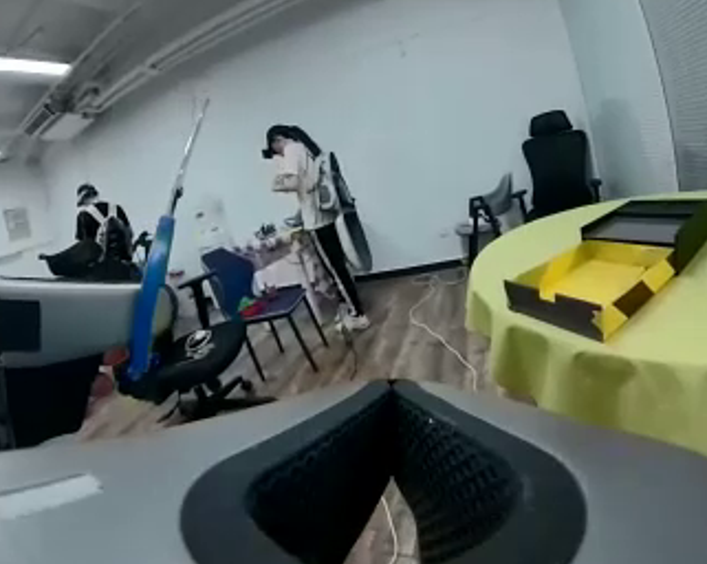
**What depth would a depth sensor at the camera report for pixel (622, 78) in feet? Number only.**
4.2

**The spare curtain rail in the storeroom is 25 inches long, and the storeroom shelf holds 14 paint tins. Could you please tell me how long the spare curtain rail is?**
The spare curtain rail is 25 inches long.

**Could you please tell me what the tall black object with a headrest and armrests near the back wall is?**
An office chair

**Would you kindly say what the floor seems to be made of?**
The floor seems to be made of wood or wood-look planks.

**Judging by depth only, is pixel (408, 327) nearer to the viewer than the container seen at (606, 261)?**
no

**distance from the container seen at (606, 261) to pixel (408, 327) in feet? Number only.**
5.5

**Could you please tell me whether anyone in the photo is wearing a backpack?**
Yes, someone in the photo is wearing a backpack.

